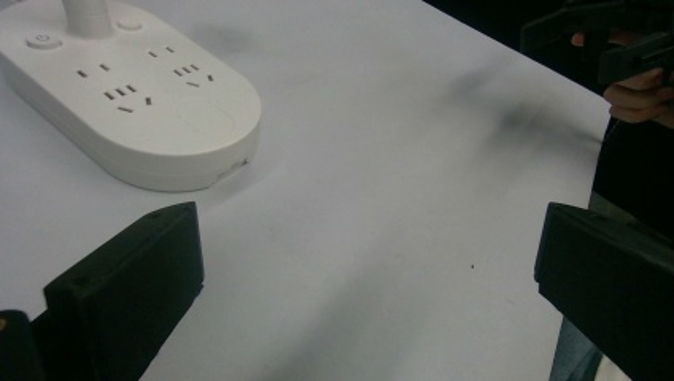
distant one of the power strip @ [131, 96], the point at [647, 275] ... the power strip @ [131, 96]
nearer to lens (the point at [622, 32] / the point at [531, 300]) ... the point at [531, 300]
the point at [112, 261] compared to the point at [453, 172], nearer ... the point at [112, 261]
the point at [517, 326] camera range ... 7.9 inches
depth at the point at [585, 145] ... 15.1 inches
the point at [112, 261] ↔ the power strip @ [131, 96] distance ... 6.5 inches
